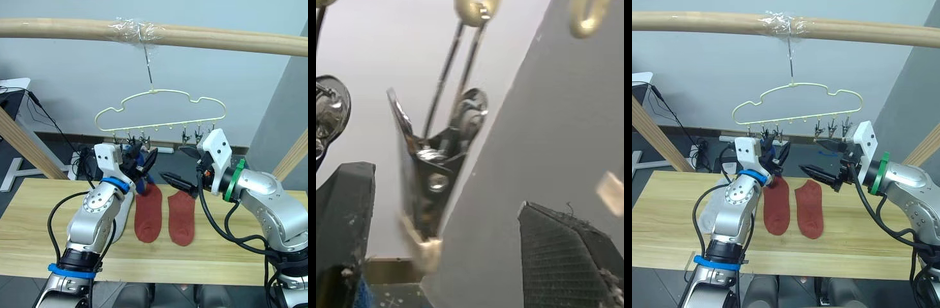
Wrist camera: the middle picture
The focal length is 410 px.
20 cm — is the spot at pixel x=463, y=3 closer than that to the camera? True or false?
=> true
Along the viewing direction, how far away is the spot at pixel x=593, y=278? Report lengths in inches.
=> about 2.9 in
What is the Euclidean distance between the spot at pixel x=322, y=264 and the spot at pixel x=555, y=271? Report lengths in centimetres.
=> about 4.7 cm
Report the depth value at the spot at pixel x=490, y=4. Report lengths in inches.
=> about 5.8 in
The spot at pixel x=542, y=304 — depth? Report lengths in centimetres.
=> about 8.6 cm
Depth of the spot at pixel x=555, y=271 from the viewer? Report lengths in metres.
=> about 0.085 m
